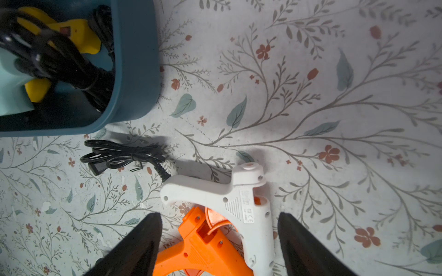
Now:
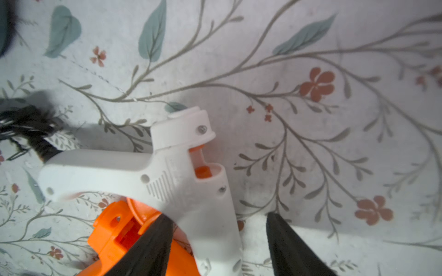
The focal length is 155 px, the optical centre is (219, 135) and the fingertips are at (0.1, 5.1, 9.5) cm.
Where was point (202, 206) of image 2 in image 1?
[255, 222]
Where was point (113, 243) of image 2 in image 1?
[195, 232]
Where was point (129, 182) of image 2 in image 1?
[216, 200]
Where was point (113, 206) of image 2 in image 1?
[195, 209]
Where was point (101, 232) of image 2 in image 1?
[188, 224]
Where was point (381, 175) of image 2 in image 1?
[370, 213]
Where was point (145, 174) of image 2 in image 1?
[226, 197]
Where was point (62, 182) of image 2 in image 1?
[175, 194]
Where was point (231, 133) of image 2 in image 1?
[275, 174]
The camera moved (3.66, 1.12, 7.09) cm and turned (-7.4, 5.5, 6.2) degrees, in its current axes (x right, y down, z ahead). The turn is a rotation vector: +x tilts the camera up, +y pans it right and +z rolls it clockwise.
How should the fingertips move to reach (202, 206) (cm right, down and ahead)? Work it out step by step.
Same point in image 1: (255, 222)
Lens distortion: small
Without the rotation = (255, 222) rotated by (7.4, -5.5, -6.2) degrees = (245, 193)
Disparity in x = 245 - 202 = 43 px
Pixels from centre = 245 - 219 = 26 px
Depth = (focal length * move right - pixels from centre * move ahead) / disparity = (155 * 3.66 - 26 * 7.09) / 43 = (567.3 - 184.34) / 43 = 382.96 / 43 = 8.9 cm
Right of the camera ≈ -1.0 cm
Down from the camera ≈ 3.9 cm
From the fingertips = (right, down, depth) - fingertips = (-1.0, 3.9, 8.9) - (0.1, 5.1, 9.5) = (-1.1, -1.2, -0.6) cm
Between the fingers? maybe
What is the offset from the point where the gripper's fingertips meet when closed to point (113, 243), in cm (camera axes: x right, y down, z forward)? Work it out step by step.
Same point in image 1: (195, 232)
Lens distortion: small
Without the rotation = (195, 232) rotated by (7.4, -5.5, -6.2) degrees = (191, 210)
Disparity in x = 191 - 113 = 78 px
Pixels from centre = 191 - 219 = -28 px
Depth = (focal length * move right - pixels from centre * move ahead) / disparity = (155 * 3.66 - (-28) * 7.09) / 78 = (567.3 - (-198.52)) / 78 = 765.82 / 78 = 9.8 cm
Right of the camera ≈ -6.7 cm
Down from the camera ≈ 6.4 cm
From the fingertips = (right, down, depth) - fingertips = (-6.7, 6.4, 9.8) - (0.1, 5.1, 9.5) = (-6.8, 1.3, 0.3) cm
Between the fingers? no
